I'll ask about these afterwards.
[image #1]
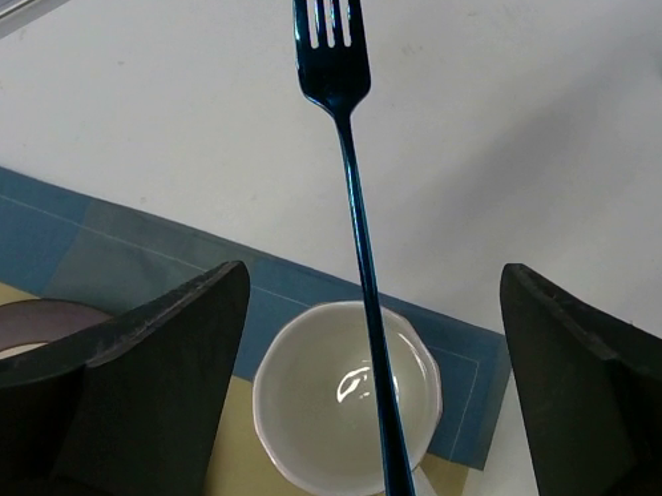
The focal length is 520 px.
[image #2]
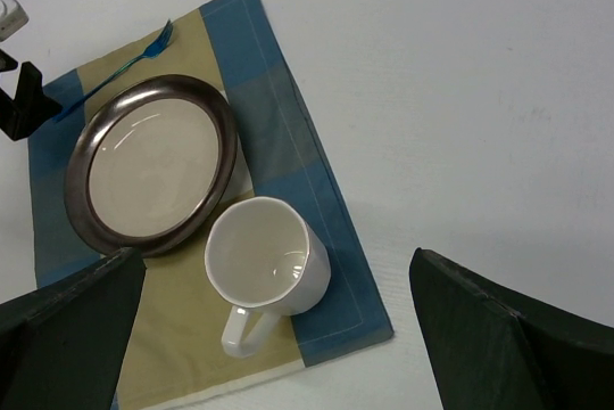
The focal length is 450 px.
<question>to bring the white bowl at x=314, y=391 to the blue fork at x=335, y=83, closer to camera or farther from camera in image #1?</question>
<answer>closer</answer>
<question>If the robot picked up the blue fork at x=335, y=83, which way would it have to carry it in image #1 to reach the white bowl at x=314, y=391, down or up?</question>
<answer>down</answer>
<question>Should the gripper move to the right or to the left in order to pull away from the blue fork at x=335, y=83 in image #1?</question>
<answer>right</answer>
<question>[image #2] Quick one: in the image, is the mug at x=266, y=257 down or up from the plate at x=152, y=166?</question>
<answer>down</answer>
